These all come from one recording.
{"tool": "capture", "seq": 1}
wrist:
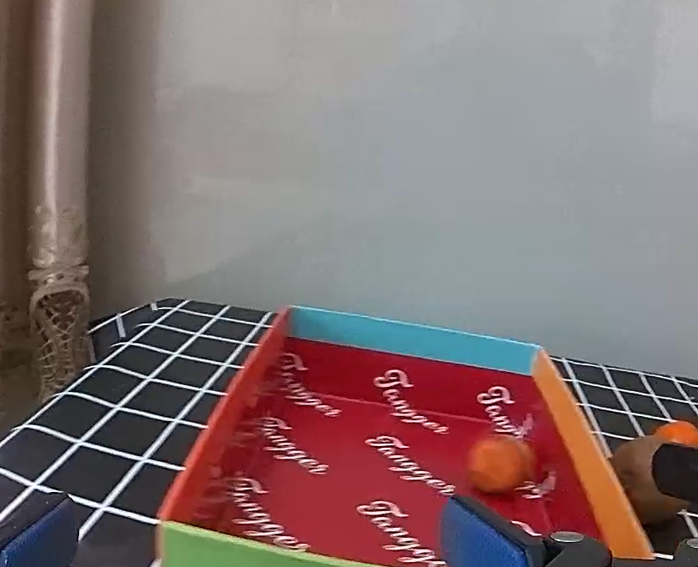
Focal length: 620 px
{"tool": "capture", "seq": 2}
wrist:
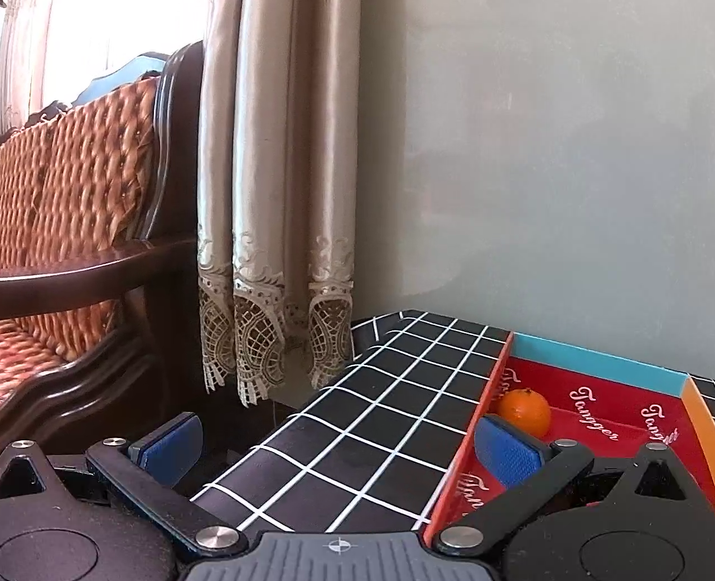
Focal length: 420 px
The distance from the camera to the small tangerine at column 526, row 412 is 25.4cm.
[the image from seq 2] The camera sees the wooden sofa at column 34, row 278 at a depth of 35.0cm.
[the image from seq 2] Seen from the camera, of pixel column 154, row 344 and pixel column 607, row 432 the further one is pixel column 154, row 344.
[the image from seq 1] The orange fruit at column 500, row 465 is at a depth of 30.8cm.
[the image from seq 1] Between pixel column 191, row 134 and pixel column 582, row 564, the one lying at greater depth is pixel column 191, row 134.
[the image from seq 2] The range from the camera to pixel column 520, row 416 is 25.4cm.
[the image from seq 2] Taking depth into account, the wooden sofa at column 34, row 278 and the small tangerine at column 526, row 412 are 48.0cm apart.
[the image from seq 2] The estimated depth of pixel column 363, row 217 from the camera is 58.0cm.
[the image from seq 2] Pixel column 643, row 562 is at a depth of 4.3cm.
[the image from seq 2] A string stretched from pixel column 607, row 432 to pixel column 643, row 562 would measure 28.7cm.
